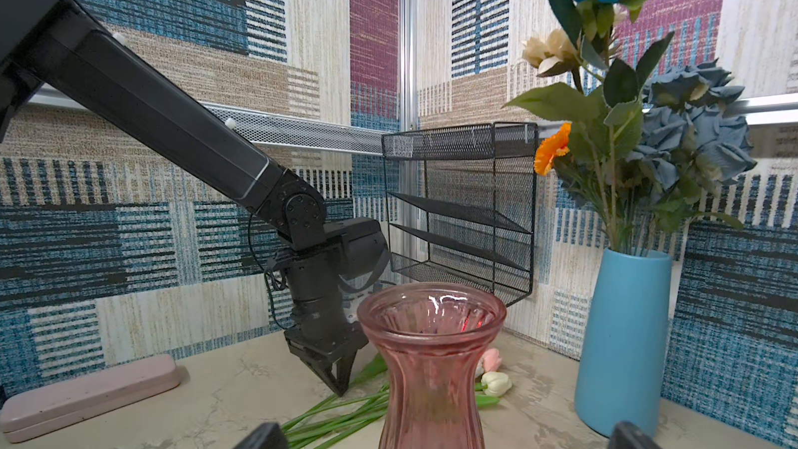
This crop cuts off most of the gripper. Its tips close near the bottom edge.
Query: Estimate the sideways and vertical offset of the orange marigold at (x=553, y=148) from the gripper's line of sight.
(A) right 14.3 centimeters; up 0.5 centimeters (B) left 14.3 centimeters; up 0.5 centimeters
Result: A
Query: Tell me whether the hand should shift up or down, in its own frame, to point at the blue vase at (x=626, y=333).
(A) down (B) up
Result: A
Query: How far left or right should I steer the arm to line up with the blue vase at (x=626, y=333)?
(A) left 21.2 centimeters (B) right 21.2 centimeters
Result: B
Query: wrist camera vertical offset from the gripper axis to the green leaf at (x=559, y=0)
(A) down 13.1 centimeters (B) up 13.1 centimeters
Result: B
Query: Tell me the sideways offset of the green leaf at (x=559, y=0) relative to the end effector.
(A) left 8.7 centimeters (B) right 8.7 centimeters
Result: B
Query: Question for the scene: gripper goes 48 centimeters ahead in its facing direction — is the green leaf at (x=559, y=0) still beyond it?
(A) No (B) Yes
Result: A
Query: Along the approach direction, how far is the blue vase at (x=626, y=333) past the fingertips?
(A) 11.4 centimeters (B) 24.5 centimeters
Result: B
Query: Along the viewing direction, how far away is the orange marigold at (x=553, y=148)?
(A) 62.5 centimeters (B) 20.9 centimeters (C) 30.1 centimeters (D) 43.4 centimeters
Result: D
